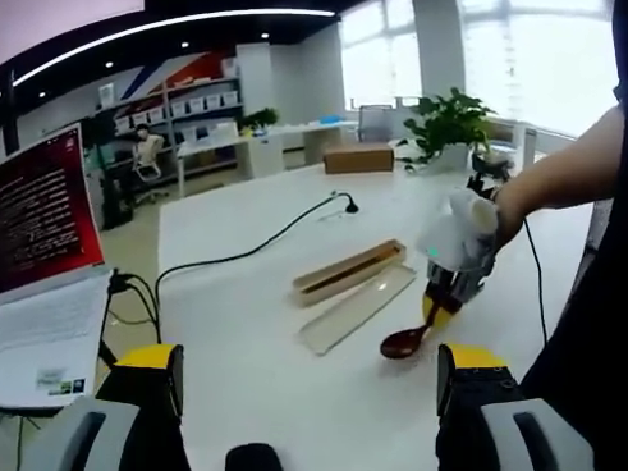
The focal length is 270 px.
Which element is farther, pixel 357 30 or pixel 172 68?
pixel 172 68

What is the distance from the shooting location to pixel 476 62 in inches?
78.29

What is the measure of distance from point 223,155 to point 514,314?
5013 millimetres

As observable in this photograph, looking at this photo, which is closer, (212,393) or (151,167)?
(212,393)

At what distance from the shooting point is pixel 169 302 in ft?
1.535

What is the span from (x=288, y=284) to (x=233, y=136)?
3.043 m

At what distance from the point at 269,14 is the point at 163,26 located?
1963mm

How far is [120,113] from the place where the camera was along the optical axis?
153.25 inches

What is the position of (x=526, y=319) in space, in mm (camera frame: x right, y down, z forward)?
(343, 141, 324)

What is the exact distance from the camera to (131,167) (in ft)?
12.091

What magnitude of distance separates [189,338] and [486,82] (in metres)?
3.043

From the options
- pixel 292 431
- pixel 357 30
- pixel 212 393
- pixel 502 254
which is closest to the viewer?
pixel 292 431

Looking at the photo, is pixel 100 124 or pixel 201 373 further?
pixel 100 124

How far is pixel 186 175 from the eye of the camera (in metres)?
4.544

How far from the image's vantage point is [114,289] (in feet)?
1.044

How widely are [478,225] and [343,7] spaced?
4877 mm

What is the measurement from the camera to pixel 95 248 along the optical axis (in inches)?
12.81

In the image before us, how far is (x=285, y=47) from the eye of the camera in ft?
15.498

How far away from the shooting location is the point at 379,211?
0.748 metres

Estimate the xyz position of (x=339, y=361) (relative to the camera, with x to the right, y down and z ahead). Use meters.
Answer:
(0.033, 0.170, 0.336)

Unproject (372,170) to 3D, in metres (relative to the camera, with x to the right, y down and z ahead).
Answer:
(0.249, -0.273, 1.111)

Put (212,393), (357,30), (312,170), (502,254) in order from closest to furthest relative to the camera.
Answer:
1. (212,393)
2. (502,254)
3. (312,170)
4. (357,30)

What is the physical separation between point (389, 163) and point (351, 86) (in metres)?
3.501
